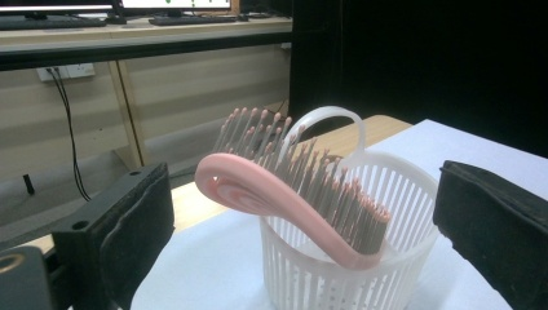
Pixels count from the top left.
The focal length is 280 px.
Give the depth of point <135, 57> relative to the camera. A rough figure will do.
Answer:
The z-distance from the camera to point <135, 57> is 824 millimeters.
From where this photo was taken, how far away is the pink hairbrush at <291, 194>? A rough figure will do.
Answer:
The distance between the lens and the pink hairbrush at <291, 194> is 87 millimeters.
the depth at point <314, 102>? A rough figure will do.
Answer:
The distance from the camera to point <314, 102> is 1449 millimeters.
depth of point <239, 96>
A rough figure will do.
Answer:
In this image, the depth of point <239, 96> is roughly 1573 millimeters.
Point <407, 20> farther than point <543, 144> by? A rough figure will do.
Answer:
Point <407, 20> sits deeper in the scene than point <543, 144>, by 274 millimeters.
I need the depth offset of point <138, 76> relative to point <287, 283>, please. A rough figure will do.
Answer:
The range offset of point <138, 76> beyond point <287, 283> is 1031 millimeters.
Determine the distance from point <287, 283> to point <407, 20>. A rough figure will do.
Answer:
Point <407, 20> lies at a distance from point <287, 283> of about 1097 millimeters.
